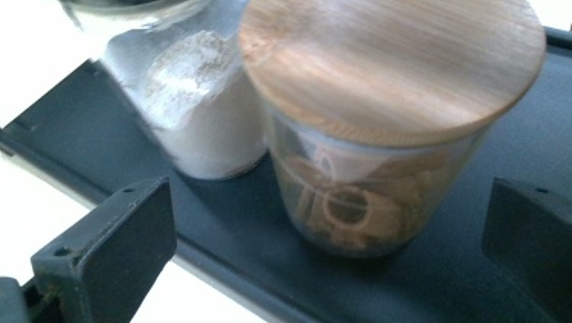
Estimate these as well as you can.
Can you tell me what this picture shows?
A gripper's dark jaws reach toward a wood-topped glass jar of brown pieces, with a container of white powder beside it on a dark tray.
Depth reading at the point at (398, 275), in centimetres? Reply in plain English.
The camera is separated from the point at (398, 275) by 12.6 centimeters.
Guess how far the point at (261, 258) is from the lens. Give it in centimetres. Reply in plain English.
The image puts the point at (261, 258) at a depth of 13.5 centimeters.
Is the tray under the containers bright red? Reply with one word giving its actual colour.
Black
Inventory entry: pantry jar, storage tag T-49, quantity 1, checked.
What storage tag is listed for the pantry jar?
The pantry jar's storage tag is T-49.
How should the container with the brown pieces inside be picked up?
Grip its glass sides gently but firmly and keep it upright, rather than lifting it by the top.
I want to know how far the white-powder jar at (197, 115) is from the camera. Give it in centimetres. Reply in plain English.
In this image, the depth of the white-powder jar at (197, 115) is roughly 11.7 centimeters.
